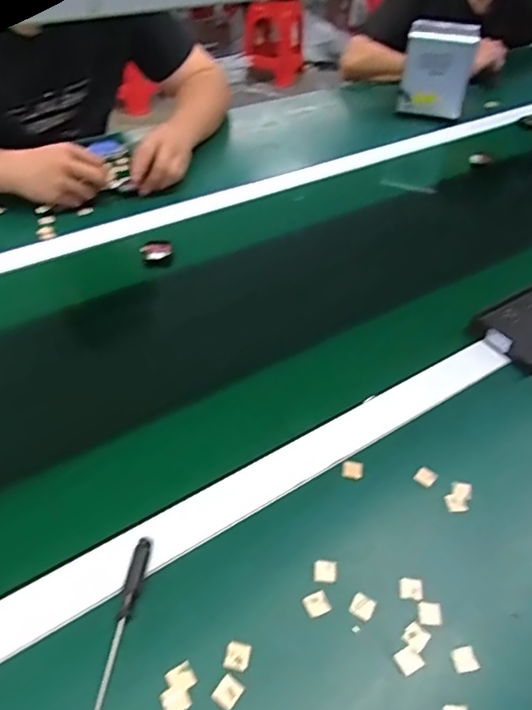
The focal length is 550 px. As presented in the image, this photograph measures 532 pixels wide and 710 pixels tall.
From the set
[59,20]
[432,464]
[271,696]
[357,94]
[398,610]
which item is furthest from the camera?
[357,94]

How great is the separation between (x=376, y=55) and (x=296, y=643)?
1168 mm

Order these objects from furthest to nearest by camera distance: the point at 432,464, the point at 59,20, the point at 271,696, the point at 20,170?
the point at 59,20 → the point at 20,170 → the point at 432,464 → the point at 271,696

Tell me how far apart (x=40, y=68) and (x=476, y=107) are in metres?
0.922

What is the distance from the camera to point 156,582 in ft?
1.369

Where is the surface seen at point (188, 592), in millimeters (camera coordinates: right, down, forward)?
(-59, 180, 418)

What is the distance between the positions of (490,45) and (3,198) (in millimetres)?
1104

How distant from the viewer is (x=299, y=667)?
1.266 ft

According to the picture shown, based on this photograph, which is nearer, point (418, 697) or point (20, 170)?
point (418, 697)

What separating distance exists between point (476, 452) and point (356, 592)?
0.771ft

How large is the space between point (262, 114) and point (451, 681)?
1.003 meters

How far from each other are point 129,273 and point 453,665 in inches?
22.16

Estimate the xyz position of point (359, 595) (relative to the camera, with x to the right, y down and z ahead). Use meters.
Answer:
(0.071, 0.184, 0.423)

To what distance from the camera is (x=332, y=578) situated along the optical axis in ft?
1.415

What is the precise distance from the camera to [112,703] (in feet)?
1.195

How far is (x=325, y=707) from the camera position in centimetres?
37.0

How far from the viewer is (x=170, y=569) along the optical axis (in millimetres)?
428

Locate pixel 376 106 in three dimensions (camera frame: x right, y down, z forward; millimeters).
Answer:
(238, -538, 1196)

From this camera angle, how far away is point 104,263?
711 millimetres

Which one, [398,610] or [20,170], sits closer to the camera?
[398,610]

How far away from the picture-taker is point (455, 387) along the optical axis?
70.1 centimetres

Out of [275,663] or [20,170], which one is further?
[20,170]

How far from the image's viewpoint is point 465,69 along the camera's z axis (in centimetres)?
102.1
